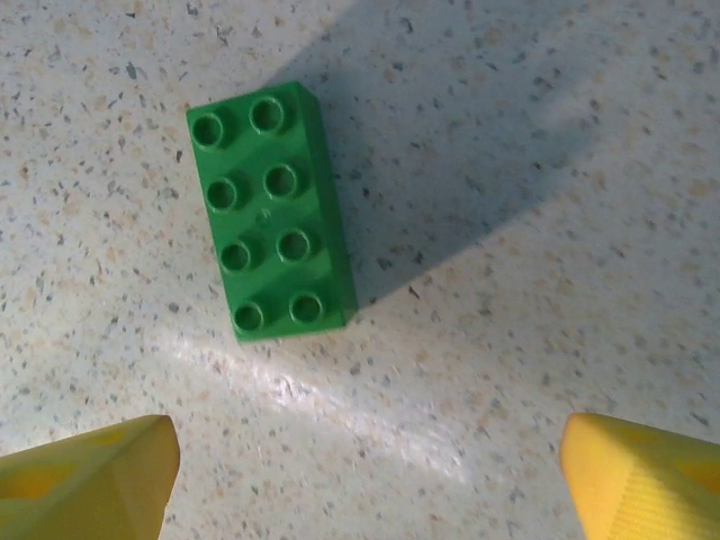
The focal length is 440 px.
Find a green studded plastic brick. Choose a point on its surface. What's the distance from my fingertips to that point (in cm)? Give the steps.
Where the fingertips would meet: at (368, 438), depth ≈ 9.3 cm
Green studded plastic brick: at (271, 215), depth ≈ 11.2 cm
Ahead = object depth − fingertip depth = 11.2 − 9.3 = 1.9 cm
Right of the fingertips ≈ -2.4 cm
Down from the fingertips ≈ -5.0 cm
Straight-line distance = √(ahead² + right² + down²) = √(1.9² + (-2.4)² + (-5.0)²) = 5.9 cm
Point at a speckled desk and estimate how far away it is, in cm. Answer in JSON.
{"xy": [540, 225], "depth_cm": 12.0}
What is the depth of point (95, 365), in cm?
15.2
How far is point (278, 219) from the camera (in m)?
0.112
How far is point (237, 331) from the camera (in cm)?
11.5
